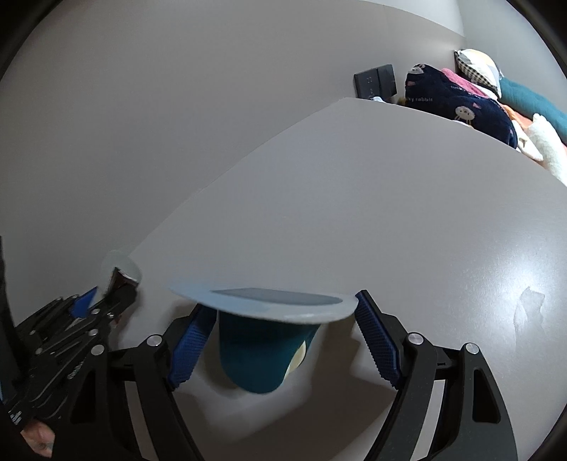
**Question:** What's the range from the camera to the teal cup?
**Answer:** ~0.085 metres

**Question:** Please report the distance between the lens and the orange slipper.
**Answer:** I don't see any orange slipper in this image.

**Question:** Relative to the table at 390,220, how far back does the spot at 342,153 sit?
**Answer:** ~0.068 metres

